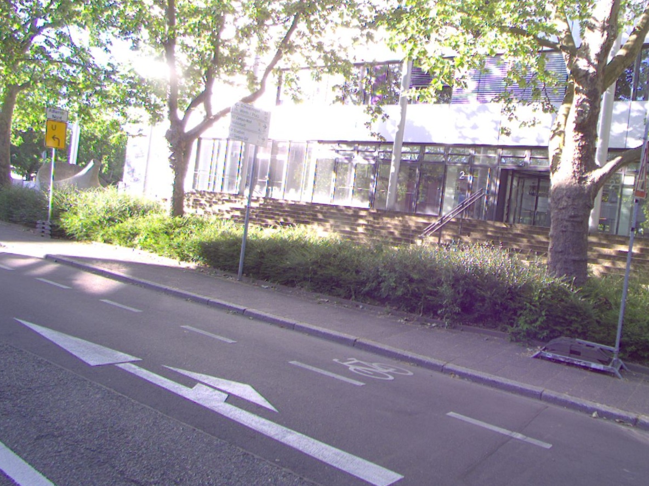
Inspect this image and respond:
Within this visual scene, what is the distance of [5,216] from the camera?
746 inches

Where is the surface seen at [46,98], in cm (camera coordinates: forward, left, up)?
(2351, 1103, 564)

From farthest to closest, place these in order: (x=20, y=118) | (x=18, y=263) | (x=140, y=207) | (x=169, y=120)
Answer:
1. (x=20, y=118)
2. (x=140, y=207)
3. (x=169, y=120)
4. (x=18, y=263)

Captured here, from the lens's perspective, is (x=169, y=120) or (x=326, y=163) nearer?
(x=169, y=120)

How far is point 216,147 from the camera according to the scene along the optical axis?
35.3m

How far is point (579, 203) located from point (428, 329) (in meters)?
3.05

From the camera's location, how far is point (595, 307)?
7.55 metres

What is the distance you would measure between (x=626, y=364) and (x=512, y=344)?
1586mm

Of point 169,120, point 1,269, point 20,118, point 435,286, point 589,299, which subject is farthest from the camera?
point 20,118

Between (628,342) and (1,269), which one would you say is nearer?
(628,342)

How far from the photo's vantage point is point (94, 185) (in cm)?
1958

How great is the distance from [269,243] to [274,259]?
60cm

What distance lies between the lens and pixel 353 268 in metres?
10.5

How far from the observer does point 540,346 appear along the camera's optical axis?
7.68m

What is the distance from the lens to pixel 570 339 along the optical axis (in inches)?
284

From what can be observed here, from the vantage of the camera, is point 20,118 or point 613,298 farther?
point 20,118

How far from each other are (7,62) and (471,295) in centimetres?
1595

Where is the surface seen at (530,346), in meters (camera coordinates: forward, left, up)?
(7.78, -3.07, -1.50)

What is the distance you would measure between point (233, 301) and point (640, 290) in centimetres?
692

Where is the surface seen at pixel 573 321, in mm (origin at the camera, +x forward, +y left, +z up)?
(7539, -3648, -1118)

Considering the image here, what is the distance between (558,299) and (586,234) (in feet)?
3.82

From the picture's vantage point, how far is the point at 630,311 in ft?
24.4

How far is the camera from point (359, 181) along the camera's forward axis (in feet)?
100
